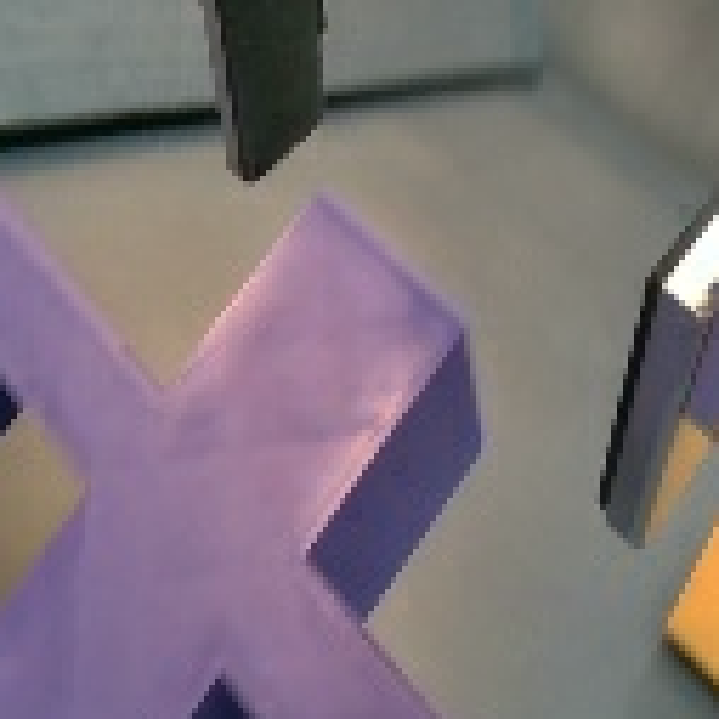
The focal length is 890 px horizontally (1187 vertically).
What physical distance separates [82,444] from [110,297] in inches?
6.09

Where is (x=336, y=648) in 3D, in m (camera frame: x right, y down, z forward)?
(-0.003, 0.027, 0.107)

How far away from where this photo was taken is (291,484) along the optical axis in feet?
0.385

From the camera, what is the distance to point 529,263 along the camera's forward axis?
15.24 inches

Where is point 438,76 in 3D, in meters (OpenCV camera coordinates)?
(0.043, -0.112, 0.483)

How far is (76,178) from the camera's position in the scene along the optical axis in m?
0.316

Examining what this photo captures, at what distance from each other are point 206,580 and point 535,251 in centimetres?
30.3

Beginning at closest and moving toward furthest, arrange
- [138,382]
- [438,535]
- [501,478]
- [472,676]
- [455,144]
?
[138,382], [472,676], [438,535], [501,478], [455,144]

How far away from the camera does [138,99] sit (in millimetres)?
345

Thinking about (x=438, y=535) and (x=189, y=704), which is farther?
(x=438, y=535)

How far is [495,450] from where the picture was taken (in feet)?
0.929

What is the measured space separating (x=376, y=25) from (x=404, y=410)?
14.12 inches

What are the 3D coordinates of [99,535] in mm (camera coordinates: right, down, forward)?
(-36, 18, 121)

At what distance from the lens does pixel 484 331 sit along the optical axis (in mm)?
335

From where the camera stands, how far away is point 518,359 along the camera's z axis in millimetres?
328

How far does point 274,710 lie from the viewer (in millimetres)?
106

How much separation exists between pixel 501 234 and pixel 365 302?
28.2cm

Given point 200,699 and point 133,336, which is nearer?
point 200,699

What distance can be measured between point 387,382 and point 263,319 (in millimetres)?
21

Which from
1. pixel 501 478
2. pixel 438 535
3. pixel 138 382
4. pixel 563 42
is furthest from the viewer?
pixel 563 42

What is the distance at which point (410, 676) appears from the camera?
21.0 centimetres

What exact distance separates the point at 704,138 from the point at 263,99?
40.6 cm

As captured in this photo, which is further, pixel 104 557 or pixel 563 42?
pixel 563 42
